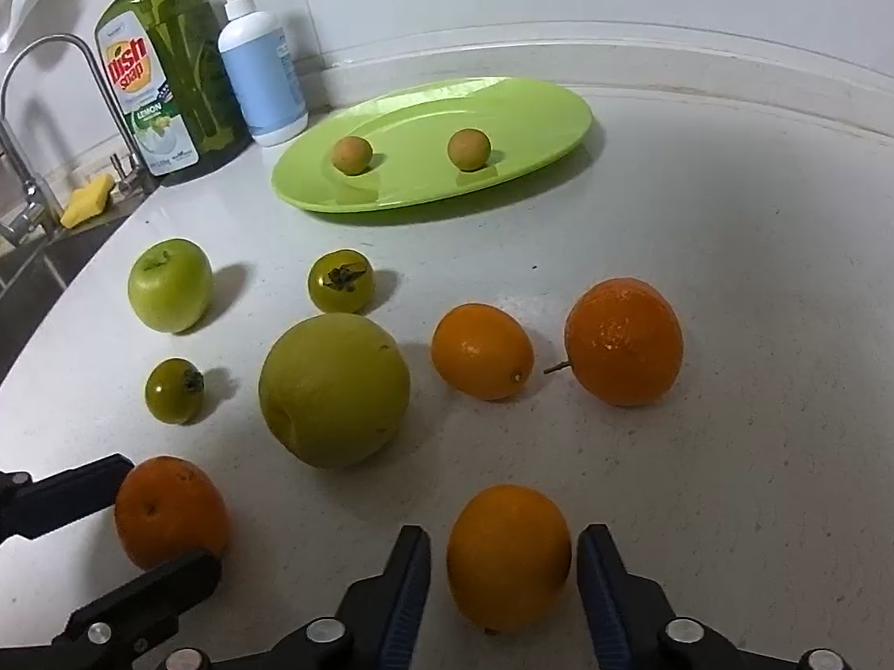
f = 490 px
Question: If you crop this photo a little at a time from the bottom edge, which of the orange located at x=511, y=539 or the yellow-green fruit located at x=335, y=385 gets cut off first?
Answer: The orange.

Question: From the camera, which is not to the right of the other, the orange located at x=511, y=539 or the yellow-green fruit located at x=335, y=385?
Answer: The yellow-green fruit.

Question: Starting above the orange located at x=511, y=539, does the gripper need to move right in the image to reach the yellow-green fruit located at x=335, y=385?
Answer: No.

